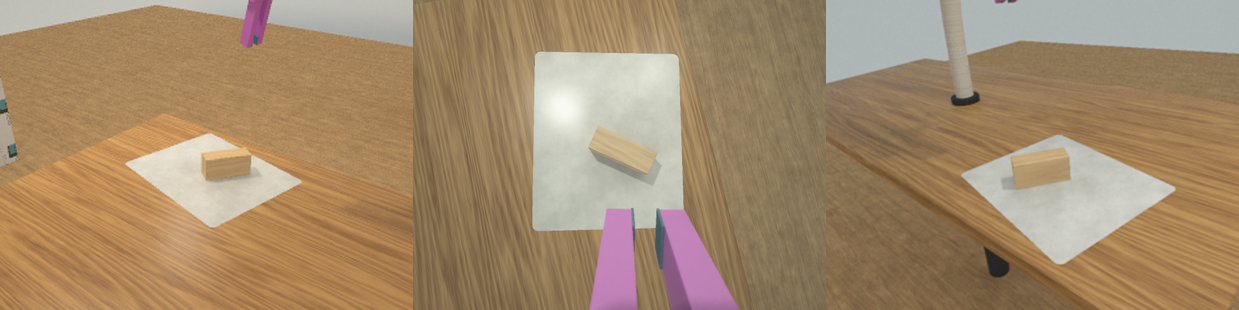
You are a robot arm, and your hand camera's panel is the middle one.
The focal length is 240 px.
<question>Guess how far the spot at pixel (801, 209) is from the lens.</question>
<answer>120.3 centimetres</answer>
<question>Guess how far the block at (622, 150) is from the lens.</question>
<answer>36.1 centimetres</answer>
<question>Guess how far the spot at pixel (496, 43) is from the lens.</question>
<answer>41.3 centimetres</answer>
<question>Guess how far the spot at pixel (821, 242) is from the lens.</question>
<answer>119.5 centimetres</answer>
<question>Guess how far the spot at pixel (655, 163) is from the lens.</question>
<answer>41.2 centimetres</answer>
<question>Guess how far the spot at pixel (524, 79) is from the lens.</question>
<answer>41.1 centimetres</answer>
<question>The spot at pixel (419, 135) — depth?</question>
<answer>39.4 centimetres</answer>
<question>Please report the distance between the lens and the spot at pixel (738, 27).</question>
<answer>126.1 centimetres</answer>
